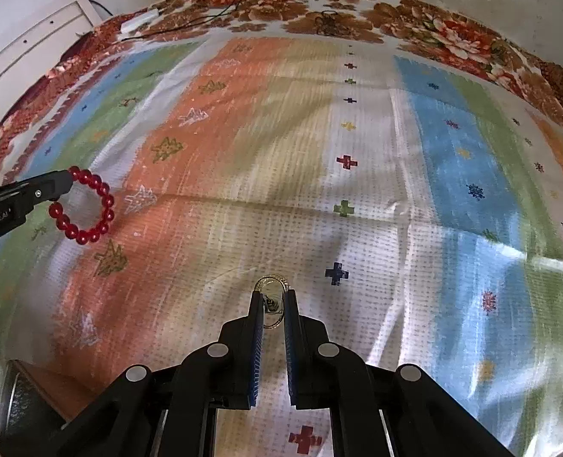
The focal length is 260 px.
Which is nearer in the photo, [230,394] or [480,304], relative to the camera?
[230,394]

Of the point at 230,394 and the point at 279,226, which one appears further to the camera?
the point at 279,226

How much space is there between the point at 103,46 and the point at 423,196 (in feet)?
3.102

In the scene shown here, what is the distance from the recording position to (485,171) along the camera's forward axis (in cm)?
23.3

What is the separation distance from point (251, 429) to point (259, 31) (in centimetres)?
64.7

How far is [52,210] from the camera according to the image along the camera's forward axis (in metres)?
0.150

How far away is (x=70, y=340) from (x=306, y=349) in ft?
0.704

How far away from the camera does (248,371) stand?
6.7cm

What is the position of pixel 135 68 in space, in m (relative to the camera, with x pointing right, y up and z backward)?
(-0.301, 0.336, -0.409)

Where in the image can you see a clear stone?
(273,302)

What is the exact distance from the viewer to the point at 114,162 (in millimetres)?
261

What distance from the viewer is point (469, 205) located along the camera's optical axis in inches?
8.15

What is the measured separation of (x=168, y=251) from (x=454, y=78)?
1.829ft

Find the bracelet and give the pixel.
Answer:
(86, 206)

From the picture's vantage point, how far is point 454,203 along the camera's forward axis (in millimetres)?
209

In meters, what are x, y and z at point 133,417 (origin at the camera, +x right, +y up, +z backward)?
(-0.035, -0.044, -0.042)

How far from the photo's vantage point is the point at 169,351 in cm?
16.0

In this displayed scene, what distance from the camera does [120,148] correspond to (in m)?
0.274

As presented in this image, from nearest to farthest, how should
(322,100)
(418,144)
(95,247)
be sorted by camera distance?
(95,247) → (418,144) → (322,100)
